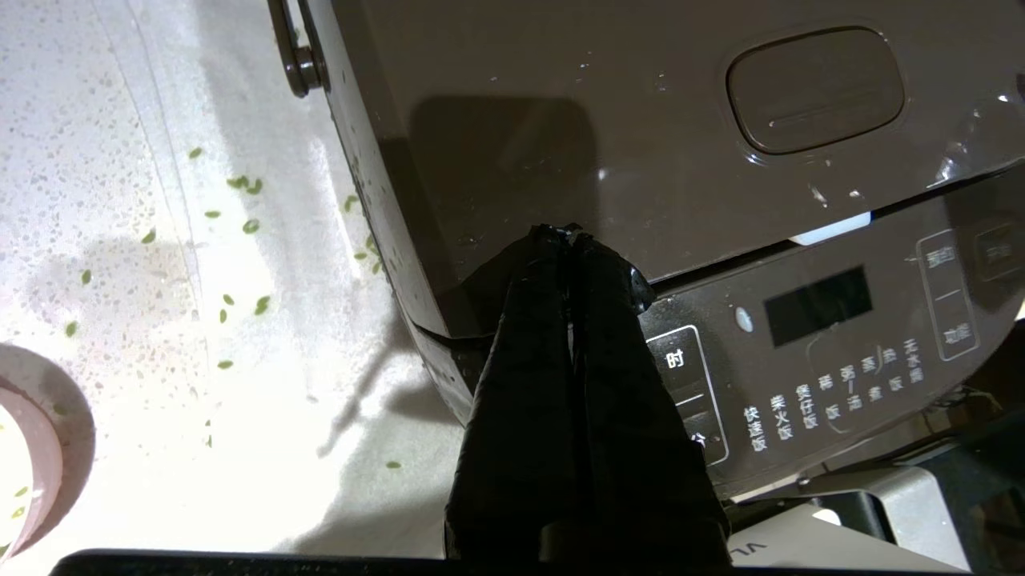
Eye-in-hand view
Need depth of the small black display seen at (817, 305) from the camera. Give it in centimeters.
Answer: approx. 15.5 cm
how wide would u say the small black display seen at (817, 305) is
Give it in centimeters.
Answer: approx. 1.5 cm
